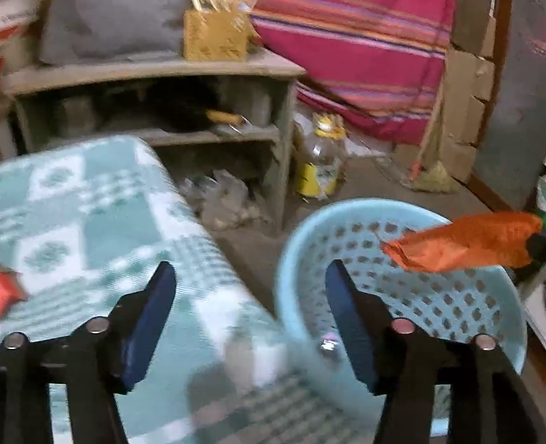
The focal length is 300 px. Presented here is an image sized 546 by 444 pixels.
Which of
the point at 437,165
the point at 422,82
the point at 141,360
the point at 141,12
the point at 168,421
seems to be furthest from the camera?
the point at 437,165

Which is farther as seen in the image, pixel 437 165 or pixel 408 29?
pixel 437 165

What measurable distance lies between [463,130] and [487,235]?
5.033 ft

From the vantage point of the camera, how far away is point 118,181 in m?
0.33

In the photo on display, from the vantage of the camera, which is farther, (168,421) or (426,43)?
(426,43)

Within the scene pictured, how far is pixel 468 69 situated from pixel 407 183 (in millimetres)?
736

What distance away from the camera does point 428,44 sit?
111.6cm

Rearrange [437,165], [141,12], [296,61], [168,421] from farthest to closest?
[437,165] > [296,61] > [141,12] > [168,421]

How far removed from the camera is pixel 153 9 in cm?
56.3

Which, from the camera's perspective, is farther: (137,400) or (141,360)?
(137,400)

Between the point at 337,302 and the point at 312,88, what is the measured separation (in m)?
1.21

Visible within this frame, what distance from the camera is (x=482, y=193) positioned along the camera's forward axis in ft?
4.50

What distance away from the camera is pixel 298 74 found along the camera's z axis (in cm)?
69.0

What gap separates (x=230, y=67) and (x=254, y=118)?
197 mm

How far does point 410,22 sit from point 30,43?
1.49 m

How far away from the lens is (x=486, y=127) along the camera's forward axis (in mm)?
1256

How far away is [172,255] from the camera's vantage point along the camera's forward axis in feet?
0.84

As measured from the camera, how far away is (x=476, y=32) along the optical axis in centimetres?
107.7

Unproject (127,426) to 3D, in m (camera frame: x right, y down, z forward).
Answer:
(-0.087, 0.132, 0.142)

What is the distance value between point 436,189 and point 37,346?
1617mm

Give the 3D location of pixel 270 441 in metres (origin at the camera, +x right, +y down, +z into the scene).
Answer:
(0.001, 0.132, 0.147)

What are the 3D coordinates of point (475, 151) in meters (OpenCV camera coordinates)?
(1.123, -0.349, 1.356)

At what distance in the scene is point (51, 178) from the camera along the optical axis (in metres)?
0.33
